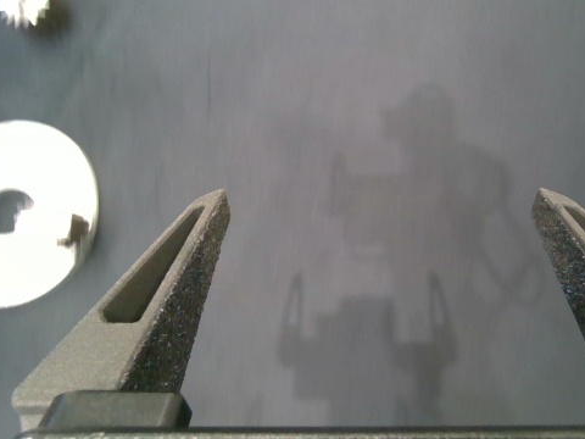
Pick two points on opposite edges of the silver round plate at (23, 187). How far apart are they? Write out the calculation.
True span ≈ 15.4 cm
Edges: (23, 121), (23, 303)
Span in the image = 303 − 121 = 182 px
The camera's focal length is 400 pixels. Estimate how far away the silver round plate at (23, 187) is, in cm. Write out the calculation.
Depth = focal length × true span ÷ span in the image = 400 × 15.4 ÷ 182 = 33.8 cm
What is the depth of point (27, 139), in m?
0.327
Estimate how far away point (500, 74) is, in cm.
33.7
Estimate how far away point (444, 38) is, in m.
0.345
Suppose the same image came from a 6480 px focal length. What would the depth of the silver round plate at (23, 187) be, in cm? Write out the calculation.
Depth = focal length × true span ÷ span in the image = 6480 × 15.4 ÷ 182 = 548.3 cm
